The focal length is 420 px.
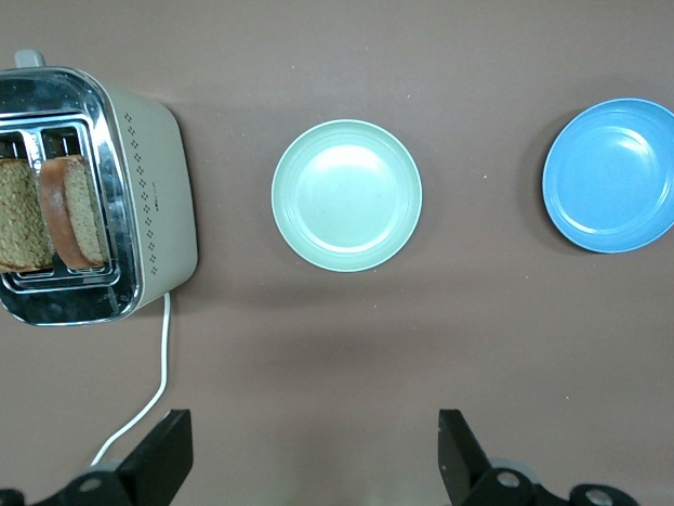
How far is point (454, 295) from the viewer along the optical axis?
0.60 m

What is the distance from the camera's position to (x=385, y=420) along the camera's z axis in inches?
24.94

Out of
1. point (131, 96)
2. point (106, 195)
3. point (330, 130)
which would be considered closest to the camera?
point (106, 195)

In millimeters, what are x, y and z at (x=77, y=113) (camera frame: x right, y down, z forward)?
(-242, -130, 394)

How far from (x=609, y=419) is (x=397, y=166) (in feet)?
1.64

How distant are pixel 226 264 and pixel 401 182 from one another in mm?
272

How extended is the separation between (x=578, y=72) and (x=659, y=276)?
1.008ft

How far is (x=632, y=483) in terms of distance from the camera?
637 millimetres

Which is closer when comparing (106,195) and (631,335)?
(106,195)

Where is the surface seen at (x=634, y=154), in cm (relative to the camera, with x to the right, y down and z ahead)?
(39.8, -13.2, 55.2)

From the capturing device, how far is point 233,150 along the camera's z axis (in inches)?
22.63

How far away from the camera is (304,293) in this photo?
605 mm

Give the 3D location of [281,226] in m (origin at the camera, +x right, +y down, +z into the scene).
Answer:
(-0.074, -0.035, 0.568)

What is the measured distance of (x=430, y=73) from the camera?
0.55 metres

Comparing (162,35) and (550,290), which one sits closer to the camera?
(162,35)

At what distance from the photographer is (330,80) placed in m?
0.56

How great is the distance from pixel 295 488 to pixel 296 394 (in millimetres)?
162

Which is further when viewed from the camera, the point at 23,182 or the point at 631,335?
the point at 631,335

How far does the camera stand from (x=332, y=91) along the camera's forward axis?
55.8 cm

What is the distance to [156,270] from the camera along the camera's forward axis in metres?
0.46

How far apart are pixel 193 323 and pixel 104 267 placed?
21.9 cm

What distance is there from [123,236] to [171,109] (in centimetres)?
23.3

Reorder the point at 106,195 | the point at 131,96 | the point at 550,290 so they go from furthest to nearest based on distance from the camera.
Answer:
the point at 550,290
the point at 131,96
the point at 106,195
